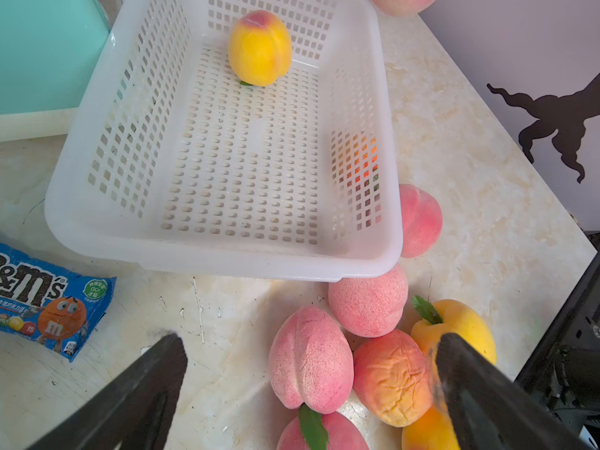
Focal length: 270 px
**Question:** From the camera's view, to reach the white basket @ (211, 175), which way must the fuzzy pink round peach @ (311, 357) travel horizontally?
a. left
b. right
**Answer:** a. left

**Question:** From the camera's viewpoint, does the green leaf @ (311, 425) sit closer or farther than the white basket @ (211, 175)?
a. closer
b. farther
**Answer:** a. closer

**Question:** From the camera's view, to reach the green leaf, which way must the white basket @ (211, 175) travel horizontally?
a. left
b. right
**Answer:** b. right

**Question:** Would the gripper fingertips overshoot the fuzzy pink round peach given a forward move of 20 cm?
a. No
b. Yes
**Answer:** b. Yes

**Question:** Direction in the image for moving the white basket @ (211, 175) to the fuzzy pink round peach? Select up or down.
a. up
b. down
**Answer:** b. down

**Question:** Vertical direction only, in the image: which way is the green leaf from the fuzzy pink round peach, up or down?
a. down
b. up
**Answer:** a. down

